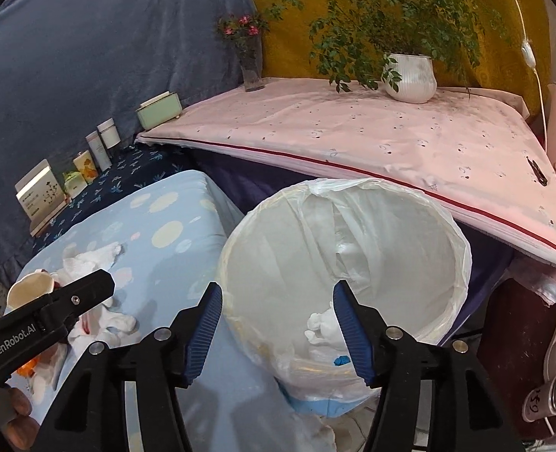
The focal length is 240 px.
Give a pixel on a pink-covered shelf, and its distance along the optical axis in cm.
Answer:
(353, 131), 38.4 cm

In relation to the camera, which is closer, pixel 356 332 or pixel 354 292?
pixel 356 332

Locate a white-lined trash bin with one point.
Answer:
[446,278]

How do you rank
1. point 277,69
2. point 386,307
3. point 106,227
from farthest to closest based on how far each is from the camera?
point 277,69, point 106,227, point 386,307

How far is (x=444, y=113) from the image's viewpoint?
42.5 cm

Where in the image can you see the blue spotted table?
(184, 239)

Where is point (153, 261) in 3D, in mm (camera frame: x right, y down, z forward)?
(-163, 46, 282)

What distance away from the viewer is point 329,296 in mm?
424

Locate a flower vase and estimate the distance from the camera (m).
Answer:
[251, 69], 0.947 m

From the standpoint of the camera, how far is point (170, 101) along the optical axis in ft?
2.673

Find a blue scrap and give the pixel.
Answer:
(340, 361)

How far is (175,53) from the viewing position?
0.830 m

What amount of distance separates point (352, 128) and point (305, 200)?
0.646 feet

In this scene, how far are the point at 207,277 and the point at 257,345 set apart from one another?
105mm

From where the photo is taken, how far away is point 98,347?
59mm

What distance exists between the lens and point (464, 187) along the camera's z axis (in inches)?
8.63

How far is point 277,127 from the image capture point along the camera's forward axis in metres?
0.441

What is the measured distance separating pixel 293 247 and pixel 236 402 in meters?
0.238

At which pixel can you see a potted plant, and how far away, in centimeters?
(411, 77), 44.2 centimeters

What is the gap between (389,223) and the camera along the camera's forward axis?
0.972ft

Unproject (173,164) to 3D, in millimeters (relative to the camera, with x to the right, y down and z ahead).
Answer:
(-379, -225, 794)

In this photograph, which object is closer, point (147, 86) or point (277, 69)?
point (147, 86)

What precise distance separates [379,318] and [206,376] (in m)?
0.155
